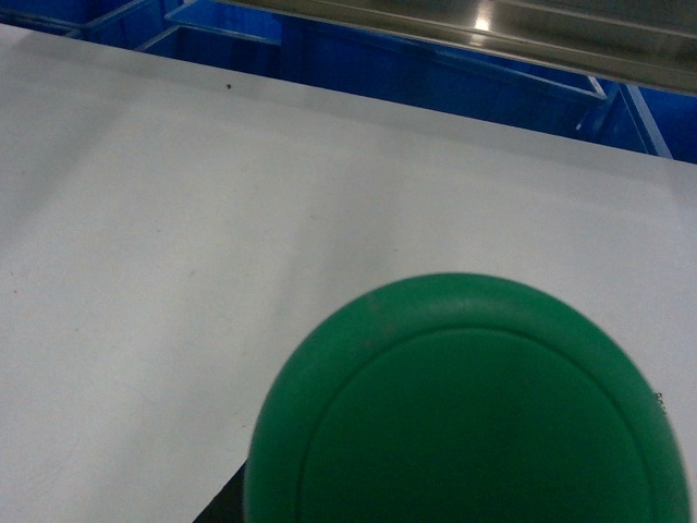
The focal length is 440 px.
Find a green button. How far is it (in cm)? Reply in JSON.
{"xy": [468, 403], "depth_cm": 6.2}
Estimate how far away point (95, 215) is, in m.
0.299
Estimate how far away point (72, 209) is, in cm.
30.1
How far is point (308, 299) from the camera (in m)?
0.275
